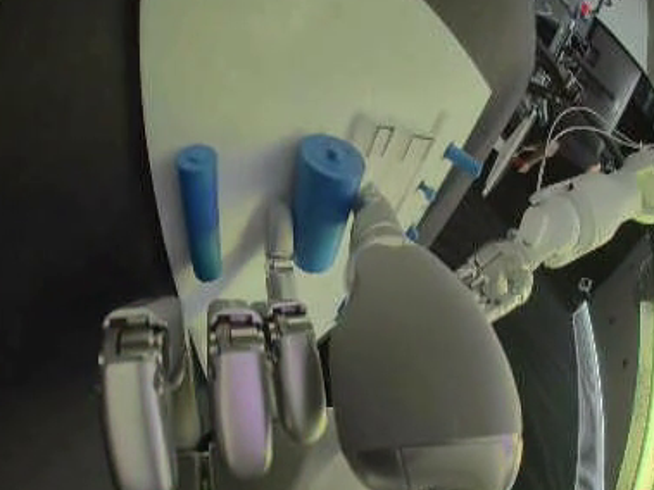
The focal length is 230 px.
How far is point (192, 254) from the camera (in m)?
0.088
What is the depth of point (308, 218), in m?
0.119
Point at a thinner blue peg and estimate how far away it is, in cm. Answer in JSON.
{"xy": [199, 211], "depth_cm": 7.4}
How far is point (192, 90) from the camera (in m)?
0.060
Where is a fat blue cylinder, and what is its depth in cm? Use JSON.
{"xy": [323, 195], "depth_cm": 10.8}
